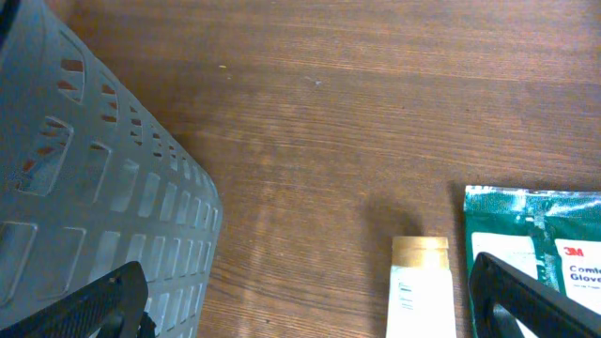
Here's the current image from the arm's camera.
Should the TCP slide left or right to align with the thin green packet located at (532, 226)?
Answer:
right
In the direction the gripper is pointing, how far off is the thin green packet located at (532, 226) in centimeters? Leave out the unit.
Answer:
15.8
